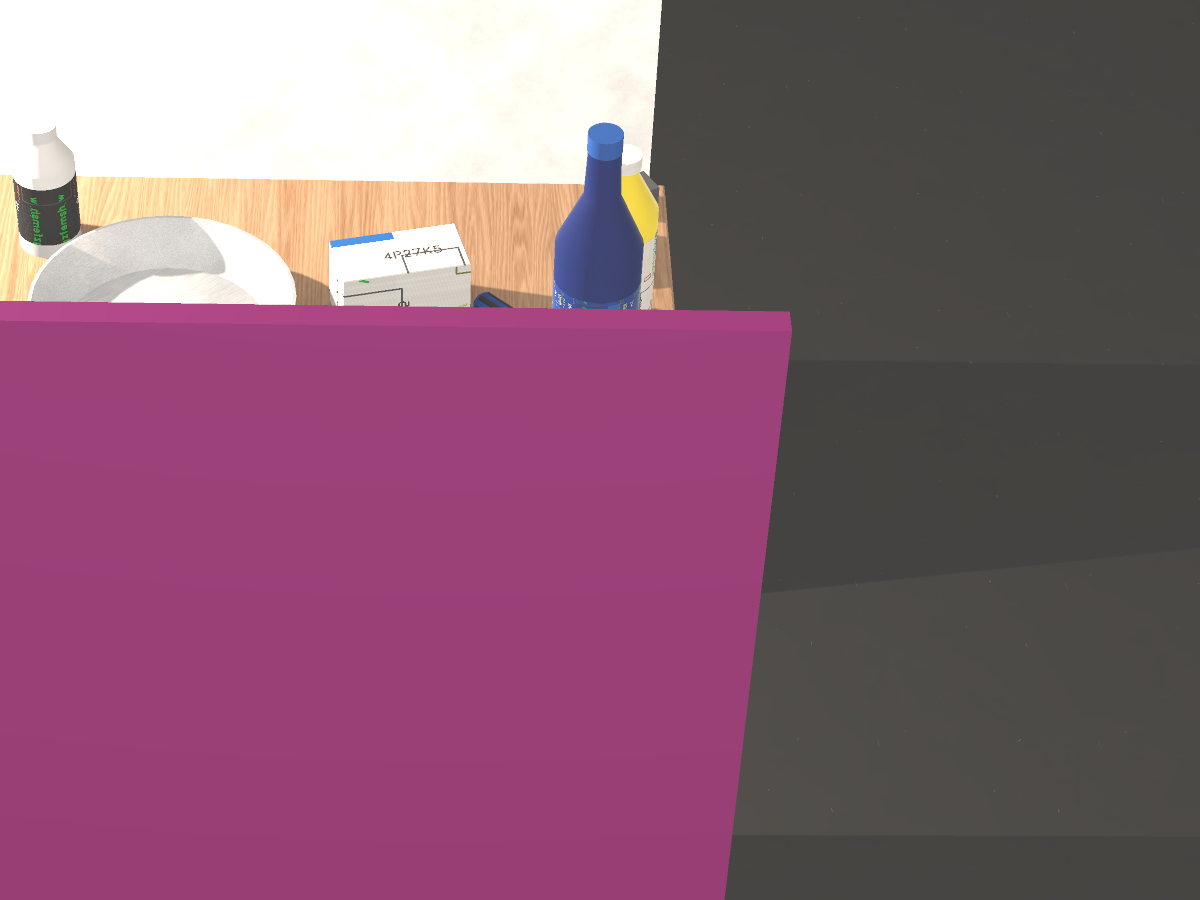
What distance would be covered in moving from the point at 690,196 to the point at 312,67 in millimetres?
1281

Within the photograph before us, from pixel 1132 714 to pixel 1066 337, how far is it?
71.3cm

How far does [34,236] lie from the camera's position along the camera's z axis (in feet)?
8.919

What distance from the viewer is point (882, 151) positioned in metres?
4.401

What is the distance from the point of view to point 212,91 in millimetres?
3111

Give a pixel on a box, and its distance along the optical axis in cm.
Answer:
[401, 269], 263.5 cm

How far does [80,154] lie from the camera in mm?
3161

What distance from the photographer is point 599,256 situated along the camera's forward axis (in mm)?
2460

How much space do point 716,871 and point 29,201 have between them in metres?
0.928

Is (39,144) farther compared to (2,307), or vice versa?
(39,144)

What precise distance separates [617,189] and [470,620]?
50.5 centimetres

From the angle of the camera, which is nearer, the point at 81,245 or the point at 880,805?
the point at 81,245

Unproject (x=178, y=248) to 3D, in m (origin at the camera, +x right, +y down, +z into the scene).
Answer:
(-0.393, -0.188, 2.722)

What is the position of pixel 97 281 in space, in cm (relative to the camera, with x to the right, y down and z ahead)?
(-46.5, -15.6, 270.1)

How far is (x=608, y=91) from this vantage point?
123.17 inches

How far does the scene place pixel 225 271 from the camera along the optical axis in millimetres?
2717

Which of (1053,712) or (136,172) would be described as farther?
(1053,712)

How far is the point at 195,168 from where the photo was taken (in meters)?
3.179
